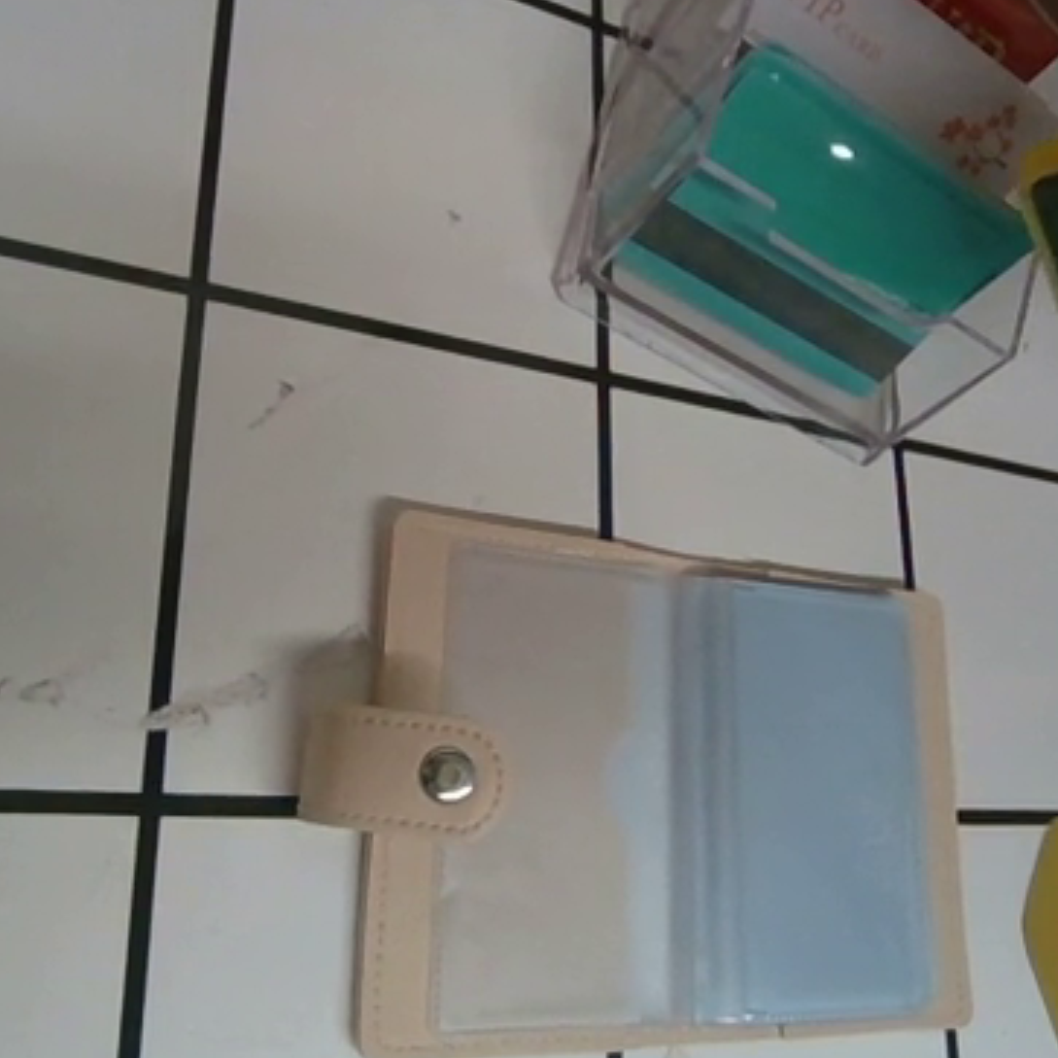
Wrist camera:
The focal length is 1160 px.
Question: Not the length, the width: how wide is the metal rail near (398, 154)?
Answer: I can't answer that: there isn't a metal rail in the photo.

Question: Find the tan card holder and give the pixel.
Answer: (660, 808)

